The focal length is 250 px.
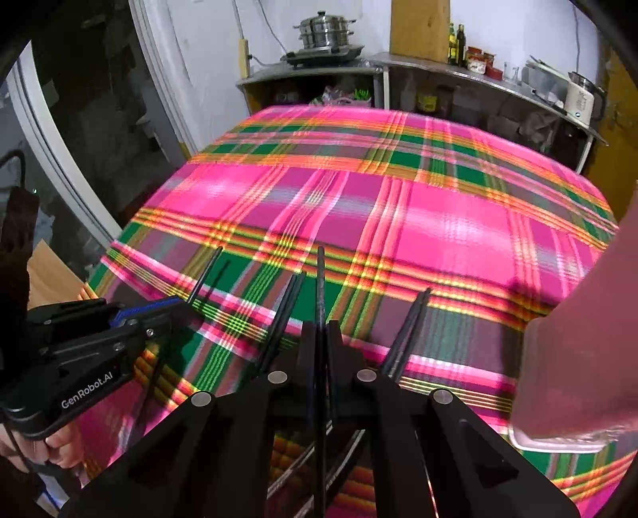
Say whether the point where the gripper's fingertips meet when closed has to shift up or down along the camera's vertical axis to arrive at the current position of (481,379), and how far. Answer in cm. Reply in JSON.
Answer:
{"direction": "down", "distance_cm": 3.5}

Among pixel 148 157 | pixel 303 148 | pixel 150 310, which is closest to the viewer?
pixel 150 310

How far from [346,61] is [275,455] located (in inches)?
50.04

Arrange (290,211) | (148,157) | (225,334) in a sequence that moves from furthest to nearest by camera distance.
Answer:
(148,157) → (290,211) → (225,334)

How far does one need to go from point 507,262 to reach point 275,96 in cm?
141.5

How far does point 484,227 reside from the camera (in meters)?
0.186

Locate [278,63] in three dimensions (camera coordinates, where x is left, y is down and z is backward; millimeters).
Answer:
(233, -1213, -1064)

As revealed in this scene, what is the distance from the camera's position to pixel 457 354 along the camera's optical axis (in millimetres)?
132

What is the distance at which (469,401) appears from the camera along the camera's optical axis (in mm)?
113

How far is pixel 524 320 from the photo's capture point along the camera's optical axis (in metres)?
0.133

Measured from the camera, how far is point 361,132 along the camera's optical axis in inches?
12.45

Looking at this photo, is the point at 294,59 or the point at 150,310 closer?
the point at 150,310

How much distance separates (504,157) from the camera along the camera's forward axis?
0.259m

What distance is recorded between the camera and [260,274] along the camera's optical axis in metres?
0.192

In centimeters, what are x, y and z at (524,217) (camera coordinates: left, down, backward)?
(-21.8, -5.3, -18.7)

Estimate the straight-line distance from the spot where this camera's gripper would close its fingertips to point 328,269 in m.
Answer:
0.067

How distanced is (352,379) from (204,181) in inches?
12.39

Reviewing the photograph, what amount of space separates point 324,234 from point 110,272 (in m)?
0.266

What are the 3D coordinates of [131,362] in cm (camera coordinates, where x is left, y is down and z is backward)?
(9.3, 4.7, -9.0)

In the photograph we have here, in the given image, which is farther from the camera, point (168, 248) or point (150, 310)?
point (168, 248)

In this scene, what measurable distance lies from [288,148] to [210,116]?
3.288ft

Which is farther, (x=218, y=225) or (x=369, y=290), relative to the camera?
(x=218, y=225)

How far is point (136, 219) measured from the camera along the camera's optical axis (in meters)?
0.277

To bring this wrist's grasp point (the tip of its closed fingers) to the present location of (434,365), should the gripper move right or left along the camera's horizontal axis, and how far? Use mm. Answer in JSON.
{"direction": "right", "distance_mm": 72}

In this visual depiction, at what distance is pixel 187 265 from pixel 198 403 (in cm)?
17.6

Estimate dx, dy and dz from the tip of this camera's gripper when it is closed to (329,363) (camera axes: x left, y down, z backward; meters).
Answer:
(-0.003, 0.000, 0.042)

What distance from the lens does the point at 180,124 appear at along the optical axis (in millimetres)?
937
